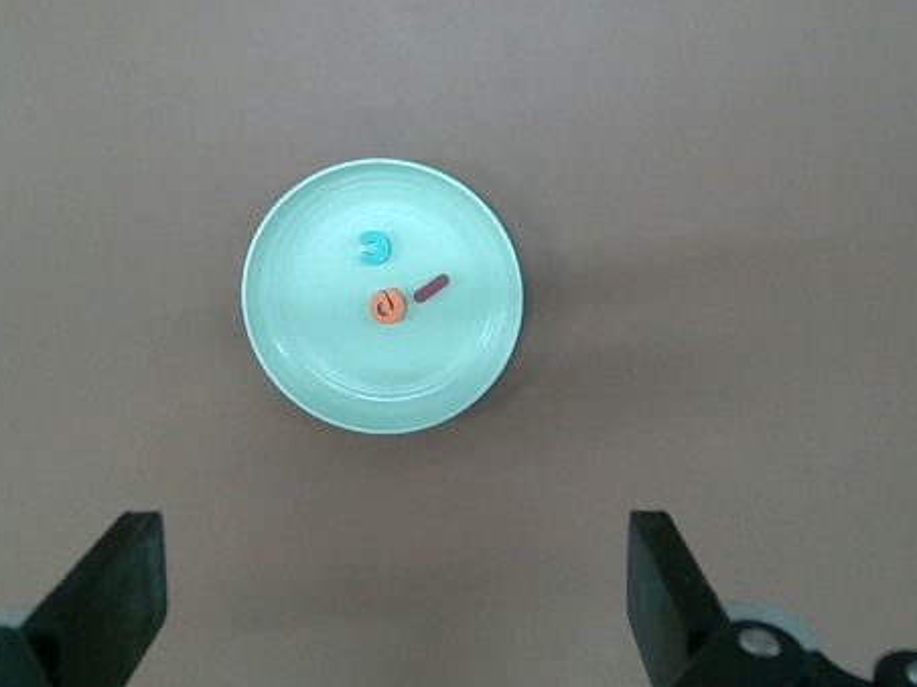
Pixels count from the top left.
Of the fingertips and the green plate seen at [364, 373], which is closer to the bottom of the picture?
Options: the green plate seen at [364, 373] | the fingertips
the fingertips
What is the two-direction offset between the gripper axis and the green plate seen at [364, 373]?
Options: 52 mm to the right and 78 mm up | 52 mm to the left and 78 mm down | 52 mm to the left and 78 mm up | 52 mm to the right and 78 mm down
52 mm to the left and 78 mm down
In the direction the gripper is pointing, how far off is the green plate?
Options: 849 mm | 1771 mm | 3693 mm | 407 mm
407 mm
